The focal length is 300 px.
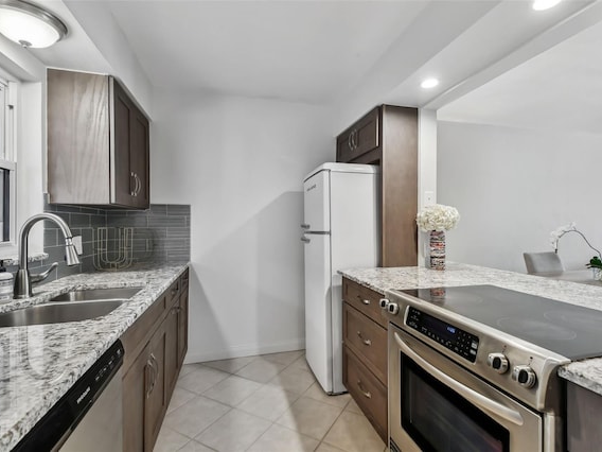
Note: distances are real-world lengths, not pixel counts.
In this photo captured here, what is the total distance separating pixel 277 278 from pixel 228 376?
3.01 feet

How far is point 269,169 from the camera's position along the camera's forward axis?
2962 mm

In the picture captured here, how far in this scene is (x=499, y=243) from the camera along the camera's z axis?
11.7ft

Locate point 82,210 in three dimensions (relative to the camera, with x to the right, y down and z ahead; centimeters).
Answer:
(-158, -11, 229)

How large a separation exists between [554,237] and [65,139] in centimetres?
375

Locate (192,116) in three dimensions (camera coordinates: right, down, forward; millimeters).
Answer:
(-982, -998, 2820)

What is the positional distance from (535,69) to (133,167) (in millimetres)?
3174

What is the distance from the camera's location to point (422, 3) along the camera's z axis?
1.60 meters

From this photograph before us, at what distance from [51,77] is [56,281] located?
46.7 inches

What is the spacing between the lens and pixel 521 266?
363 cm

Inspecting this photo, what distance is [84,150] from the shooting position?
188 centimetres

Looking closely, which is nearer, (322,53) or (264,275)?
(322,53)

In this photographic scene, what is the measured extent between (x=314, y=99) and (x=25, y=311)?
2.58 meters

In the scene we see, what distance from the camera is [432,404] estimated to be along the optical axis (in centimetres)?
114

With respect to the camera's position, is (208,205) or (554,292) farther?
(208,205)

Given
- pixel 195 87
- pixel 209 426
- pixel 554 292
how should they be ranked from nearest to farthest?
pixel 554 292, pixel 209 426, pixel 195 87

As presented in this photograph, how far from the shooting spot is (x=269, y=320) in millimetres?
2947

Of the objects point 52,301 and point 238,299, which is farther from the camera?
point 238,299

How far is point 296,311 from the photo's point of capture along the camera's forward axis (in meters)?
3.00

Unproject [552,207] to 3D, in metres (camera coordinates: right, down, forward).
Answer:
(3.25, -0.24, 3.79)

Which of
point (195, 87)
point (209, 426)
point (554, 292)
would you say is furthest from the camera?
point (195, 87)

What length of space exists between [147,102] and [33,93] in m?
0.86
